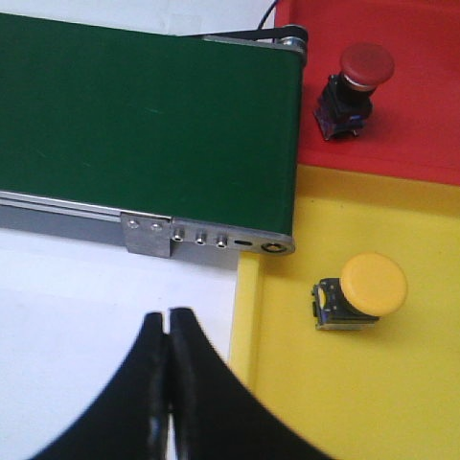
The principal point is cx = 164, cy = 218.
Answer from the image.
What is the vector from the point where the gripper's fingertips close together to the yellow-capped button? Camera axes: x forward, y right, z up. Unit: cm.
(15.8, 11.8, -0.5)
